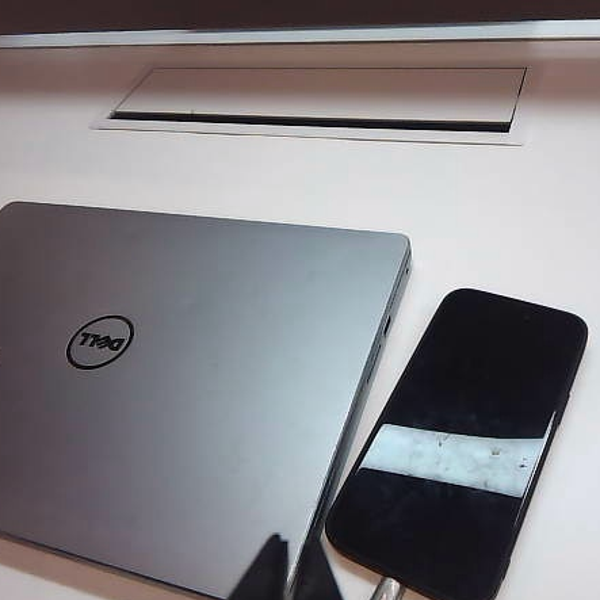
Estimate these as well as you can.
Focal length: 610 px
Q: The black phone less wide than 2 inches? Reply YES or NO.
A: NO
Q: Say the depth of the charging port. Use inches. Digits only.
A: 10.5
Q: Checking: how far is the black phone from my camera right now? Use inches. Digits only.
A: 11.6
